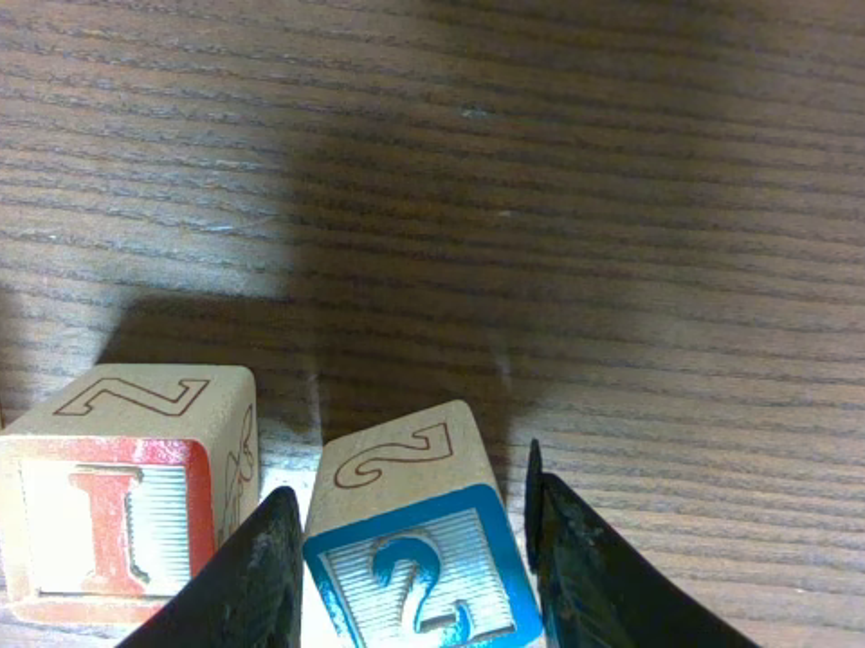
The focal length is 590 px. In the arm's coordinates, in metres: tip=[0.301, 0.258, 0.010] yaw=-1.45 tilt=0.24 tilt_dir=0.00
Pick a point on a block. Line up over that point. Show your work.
Block: pixel (411, 551)
Going straight down, the gripper lands at: (402, 535)
Error right in the picture: about 0.001 m
Error up in the picture: about 0.004 m
Picture right, in the arm's axes = (cos(yaw), sin(yaw)) = (cos(-1.45), sin(-1.45)) = (0.121, -0.993)
Picture up, in the arm's axes = (-sin(yaw), cos(yaw)) = (0.993, 0.121)
Move = error right * picture right + error up * picture up = 0.001 * (0.121, -0.993) + 0.004 * (0.993, 0.121) = (0.004, -0.001) m
Target = tip + move = (0.301, 0.258) + (0.004, -0.001) = (0.305, 0.257) m
Distance to move = sqrt(0.004^2 + (-0.001)^2) = 0.004 m
Lined up before the move (within 0.02 m)? 0.004 < 0.02, so yes
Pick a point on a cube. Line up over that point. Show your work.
Cube: pixel (123, 465)
Going straight down, the gripper lands at: (402, 535)
Error right in the picture: about -0.038 m
Error up in the picture: about 0.018 m
Picture right, in the arm's axes = (cos(yaw), sin(yaw)) = (cos(-1.45), sin(-1.45)) = (0.121, -0.993)
Picture up, in the arm's axes = (-sin(yaw), cos(yaw)) = (0.993, 0.121)
Move = error right * picture right + error up * picture up = -0.038 * (0.121, -0.993) + 0.018 * (0.993, 0.121) = (0.013, 0.040) m
Target = tip + move = (0.301, 0.258) + (0.013, 0.040) = (0.314, 0.298) m
Distance to move = sqrt(0.013^2 + 0.040^2) = 0.042 m
Lined up before the move (within 0.02 m)? 0.042 >= 0.02, so no
